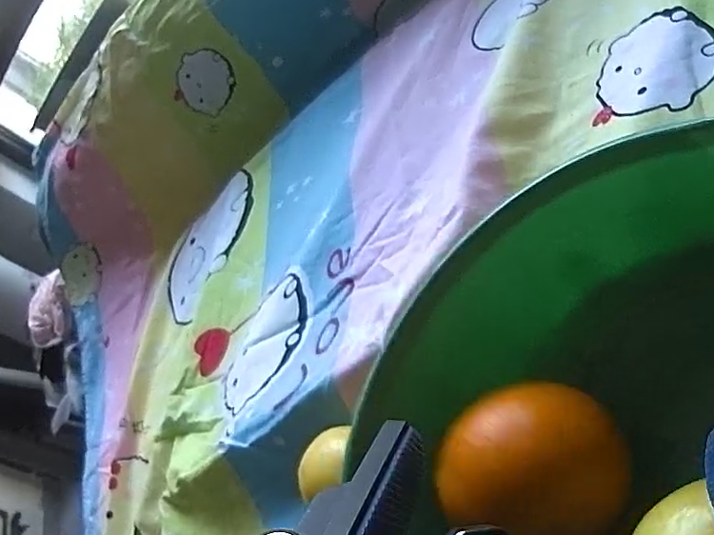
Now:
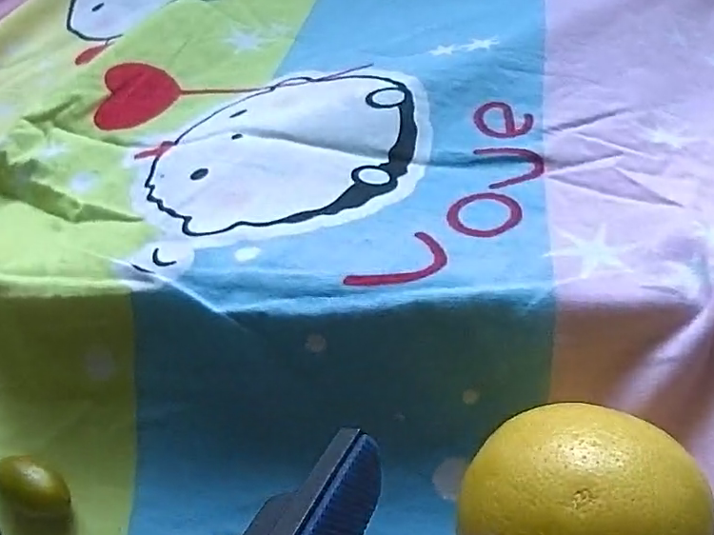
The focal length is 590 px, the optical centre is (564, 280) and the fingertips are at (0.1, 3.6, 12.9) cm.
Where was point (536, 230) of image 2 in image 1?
[341, 334]
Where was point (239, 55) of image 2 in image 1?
[246, 293]
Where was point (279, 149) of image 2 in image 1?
[259, 349]
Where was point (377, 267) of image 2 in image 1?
[283, 395]
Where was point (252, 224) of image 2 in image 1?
[251, 396]
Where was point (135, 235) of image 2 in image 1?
[222, 426]
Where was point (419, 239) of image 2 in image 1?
[301, 368]
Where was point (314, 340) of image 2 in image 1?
[279, 440]
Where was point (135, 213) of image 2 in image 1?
[222, 415]
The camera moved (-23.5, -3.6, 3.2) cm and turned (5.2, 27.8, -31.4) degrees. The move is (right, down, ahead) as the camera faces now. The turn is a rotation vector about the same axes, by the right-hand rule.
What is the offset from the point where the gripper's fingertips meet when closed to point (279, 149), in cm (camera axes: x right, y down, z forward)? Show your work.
In image 1: (259, 349)
Lens distortion: too large to triangulate
Depth by eye ≈ 18.3 cm
Right of the camera ≈ -9.8 cm
Down from the camera ≈ -4.5 cm
From the fingertips = (right, down, depth) − fingertips = (-9.8, -4.5, 18.3) − (0.1, 3.6, 12.9) = (-9.9, -8.1, 5.4) cm
Between the fingers? no
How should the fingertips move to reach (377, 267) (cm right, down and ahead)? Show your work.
In image 1: (283, 395)
Lens distortion: too large to triangulate
Depth by eye ≈ 15.2 cm
Right of the camera ≈ -5.0 cm
Down from the camera ≈ -0.4 cm
From the fingertips = (right, down, depth) − fingertips = (-5.0, -0.4, 15.2) − (0.1, 3.6, 12.9) = (-5.1, -4.0, 2.3) cm
Between the fingers? no
